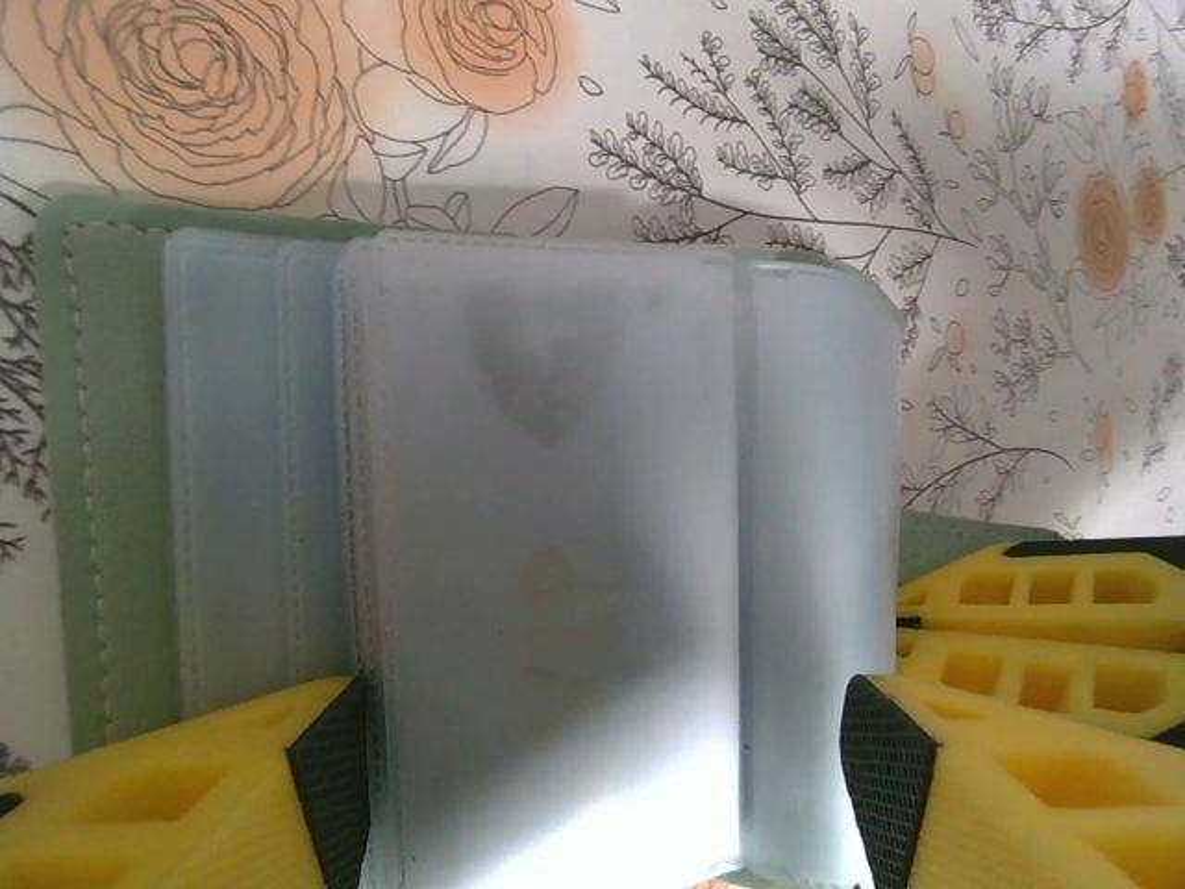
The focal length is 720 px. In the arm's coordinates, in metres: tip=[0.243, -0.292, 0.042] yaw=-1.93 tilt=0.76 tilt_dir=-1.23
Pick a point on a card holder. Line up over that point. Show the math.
Card holder: pixel (112, 463)
Spot straight below the gripper: (541, 675)
Error right in the picture: about -0.053 m
Error up in the picture: about 0.033 m
Picture right, in the arm's axes = (cos(yaw), sin(yaw)) = (cos(-1.93), sin(-1.93)) = (-0.352, -0.936)
Picture up, in the arm's axes = (-sin(yaw), cos(yaw)) = (0.936, -0.352)
Move = error right * picture right + error up * picture up = -0.053 * (-0.352, -0.936) + 0.033 * (0.936, -0.352) = (0.050, 0.038) m
New position = tip + move = (0.243, -0.292) + (0.050, 0.038) = (0.293, -0.254) m
Distance to move = sqrt(0.050^2 + 0.038^2) = 0.063 m
Lined up before moving (within 0.02 m)? 0.063 >= 0.02, so no
